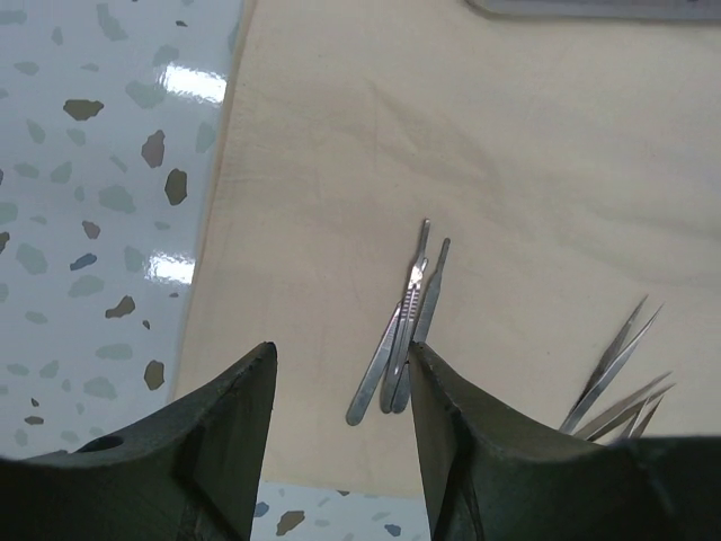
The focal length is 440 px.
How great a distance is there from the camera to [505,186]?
0.910ft

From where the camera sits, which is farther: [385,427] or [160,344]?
[385,427]

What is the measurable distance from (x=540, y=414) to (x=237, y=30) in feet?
1.06

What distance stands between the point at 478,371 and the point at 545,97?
18.5 centimetres

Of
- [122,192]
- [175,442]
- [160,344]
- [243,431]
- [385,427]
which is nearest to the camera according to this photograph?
[175,442]

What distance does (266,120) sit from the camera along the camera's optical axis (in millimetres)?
247

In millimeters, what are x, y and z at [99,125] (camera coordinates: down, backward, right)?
(-81, -237, -146)

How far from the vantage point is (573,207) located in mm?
289

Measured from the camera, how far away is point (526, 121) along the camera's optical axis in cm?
27.0

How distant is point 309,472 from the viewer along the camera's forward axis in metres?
0.31

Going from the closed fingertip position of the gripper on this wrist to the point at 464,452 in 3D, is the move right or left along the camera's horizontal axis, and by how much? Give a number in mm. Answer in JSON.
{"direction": "right", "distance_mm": 24}

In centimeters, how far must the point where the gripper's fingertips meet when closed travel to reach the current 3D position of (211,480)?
7.2

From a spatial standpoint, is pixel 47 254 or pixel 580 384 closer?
pixel 47 254

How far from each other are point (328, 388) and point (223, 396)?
20.6 cm

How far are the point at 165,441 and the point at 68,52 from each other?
0.801 feet

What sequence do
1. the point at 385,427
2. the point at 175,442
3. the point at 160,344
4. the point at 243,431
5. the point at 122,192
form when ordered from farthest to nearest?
1. the point at 385,427
2. the point at 160,344
3. the point at 122,192
4. the point at 243,431
5. the point at 175,442

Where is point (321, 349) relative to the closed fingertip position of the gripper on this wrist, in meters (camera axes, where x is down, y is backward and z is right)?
(0.025, -0.139, -0.022)

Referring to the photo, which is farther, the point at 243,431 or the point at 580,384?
the point at 580,384

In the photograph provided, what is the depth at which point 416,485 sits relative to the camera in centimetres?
32.7

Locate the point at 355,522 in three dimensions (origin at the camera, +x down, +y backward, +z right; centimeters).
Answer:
(18.7, -32.8, -0.9)

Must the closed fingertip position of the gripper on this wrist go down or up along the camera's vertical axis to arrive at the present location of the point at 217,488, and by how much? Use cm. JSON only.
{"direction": "down", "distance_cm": 1.7}

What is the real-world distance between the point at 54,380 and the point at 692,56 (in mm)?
449

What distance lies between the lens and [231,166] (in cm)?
25.0

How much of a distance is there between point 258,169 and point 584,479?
9.49 inches

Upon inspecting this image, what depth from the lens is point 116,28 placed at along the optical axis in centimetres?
22.7

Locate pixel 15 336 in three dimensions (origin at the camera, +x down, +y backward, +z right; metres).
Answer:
(0.037, -0.256, -0.208)

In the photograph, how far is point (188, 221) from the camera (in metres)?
0.26
